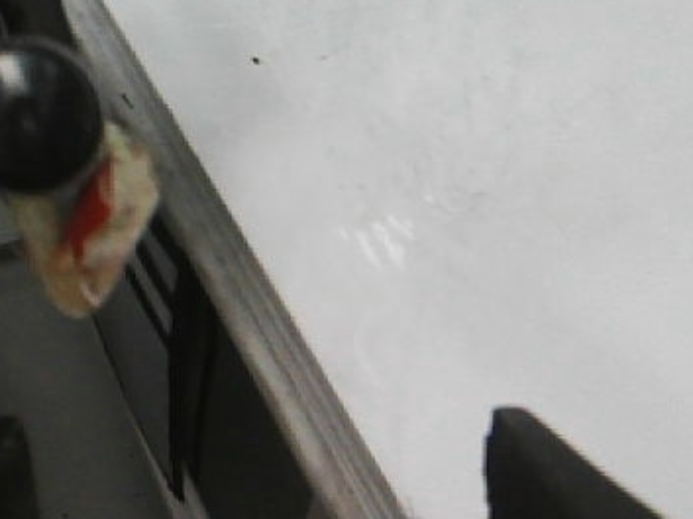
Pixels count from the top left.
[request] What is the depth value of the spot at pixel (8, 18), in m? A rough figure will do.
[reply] Close to 0.18 meters.
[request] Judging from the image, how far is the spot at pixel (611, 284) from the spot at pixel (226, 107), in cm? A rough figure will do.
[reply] I'd say 15 centimeters.
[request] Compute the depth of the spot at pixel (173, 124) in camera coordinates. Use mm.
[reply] About 346 millimeters from the camera.
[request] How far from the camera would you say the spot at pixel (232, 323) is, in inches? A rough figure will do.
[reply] Its depth is about 12 inches.
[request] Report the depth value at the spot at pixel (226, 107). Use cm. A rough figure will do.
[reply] The camera is 34 centimeters from the spot at pixel (226, 107).
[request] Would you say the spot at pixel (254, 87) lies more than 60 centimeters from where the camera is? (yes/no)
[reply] no
